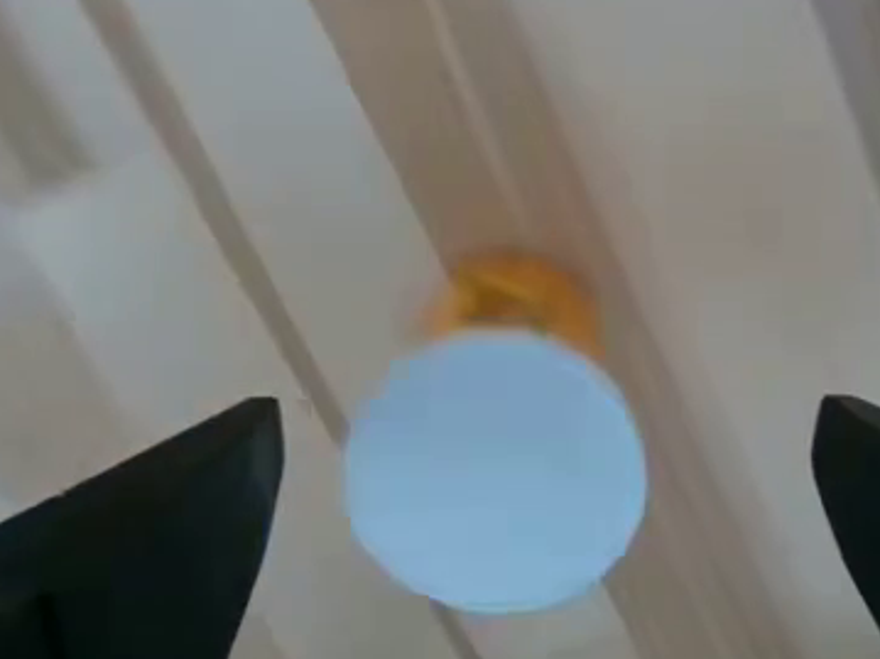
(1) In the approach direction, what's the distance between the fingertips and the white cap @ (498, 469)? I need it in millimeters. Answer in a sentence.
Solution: Depth-wise, along the approach, the white cap @ (498, 469) lies in front of the fingers by 8 mm.
